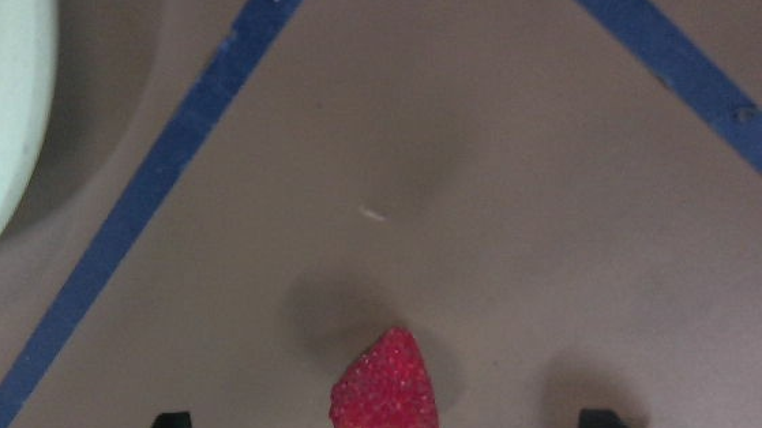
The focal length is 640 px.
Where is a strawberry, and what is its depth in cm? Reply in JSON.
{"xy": [385, 412], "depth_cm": 16.8}
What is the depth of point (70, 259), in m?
0.181
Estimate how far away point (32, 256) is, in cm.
18.2
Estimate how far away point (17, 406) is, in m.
0.212
